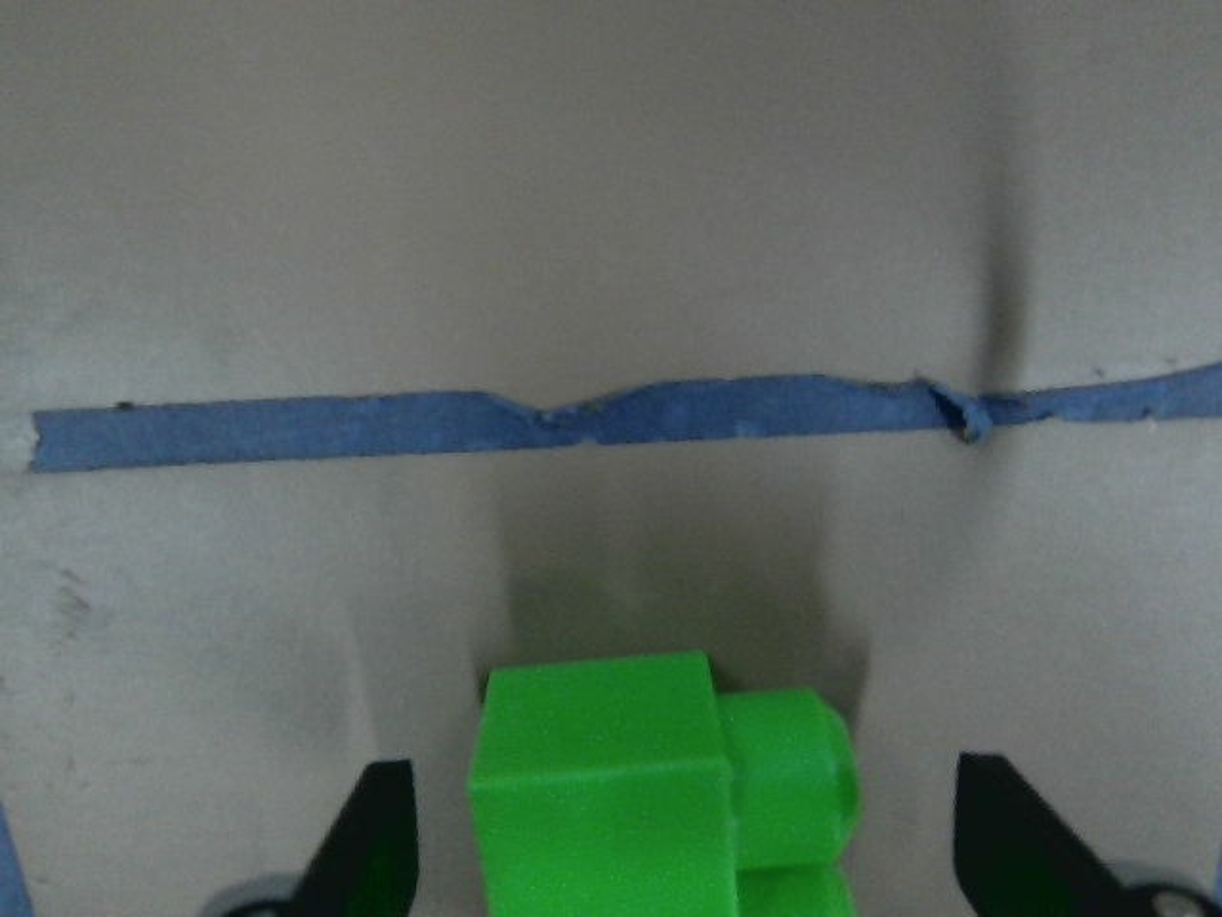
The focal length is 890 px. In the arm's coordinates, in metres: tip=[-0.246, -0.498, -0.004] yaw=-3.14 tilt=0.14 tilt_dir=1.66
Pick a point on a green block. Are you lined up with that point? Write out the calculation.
Green block: pixel (638, 784)
Where the gripper would land: (680, 778)
Offset right in the image ~ -0.008 m
Offset up in the image ~ 0.020 m
Image right, in the arm's axes = (cos(yaw), sin(yaw)) = (cos(-3.14), sin(-3.14)) = (-1.000, -0.002)
Image up, in the arm's axes = (-sin(yaw), cos(yaw)) = (0.002, -1.000)
Move = offset right * image right + offset up * image up = -0.008 * (-1.000, -0.002) + 0.020 * (0.002, -1.000) = (0.008, -0.020) m
New position = tip + move = (-0.246, -0.498) + (0.008, -0.020) = (-0.238, -0.518) m
Length of the move = sqrt(0.008**2 + (-0.020)**2) = 0.022 m
Lined up (within 0.02 m)? 0.022 >= 0.02, so no
